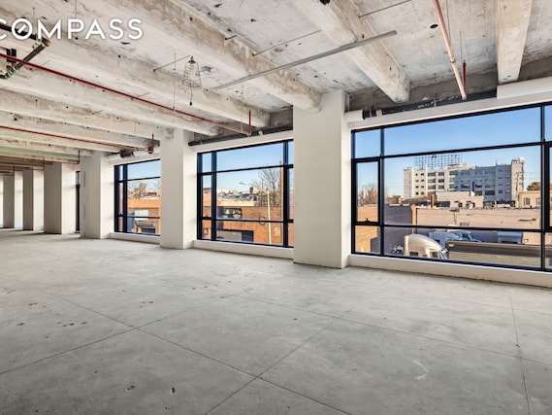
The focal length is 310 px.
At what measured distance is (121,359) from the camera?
240 centimetres

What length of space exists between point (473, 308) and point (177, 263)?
5.01 meters

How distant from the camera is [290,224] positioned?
700cm

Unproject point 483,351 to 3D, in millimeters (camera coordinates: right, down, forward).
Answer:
(1672, 1156, 2495)

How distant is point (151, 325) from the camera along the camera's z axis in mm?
3071

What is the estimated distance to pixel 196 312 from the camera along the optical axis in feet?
11.2

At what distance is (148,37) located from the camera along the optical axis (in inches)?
155

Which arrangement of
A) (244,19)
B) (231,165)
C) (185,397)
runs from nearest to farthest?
(185,397) → (244,19) → (231,165)

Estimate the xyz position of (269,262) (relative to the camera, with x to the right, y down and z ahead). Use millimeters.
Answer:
(-134, 1121, 6334)

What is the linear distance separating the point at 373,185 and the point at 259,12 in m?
3.71

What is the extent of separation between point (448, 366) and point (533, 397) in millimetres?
484

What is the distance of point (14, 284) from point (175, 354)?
3.76 metres

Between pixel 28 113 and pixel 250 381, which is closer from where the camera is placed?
pixel 250 381

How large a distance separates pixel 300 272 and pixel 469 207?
10.0 ft

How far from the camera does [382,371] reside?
2.20 m

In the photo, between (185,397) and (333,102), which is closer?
(185,397)

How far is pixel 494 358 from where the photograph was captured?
2.38 meters

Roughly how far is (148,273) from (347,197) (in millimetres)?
3831

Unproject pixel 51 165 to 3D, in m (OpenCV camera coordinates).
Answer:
(-9.08, -1.69, 12.78)

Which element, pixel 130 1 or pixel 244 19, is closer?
pixel 130 1

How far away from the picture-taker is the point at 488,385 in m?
2.03

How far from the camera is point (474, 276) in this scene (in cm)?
487

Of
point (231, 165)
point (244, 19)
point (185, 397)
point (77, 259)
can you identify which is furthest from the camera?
point (231, 165)
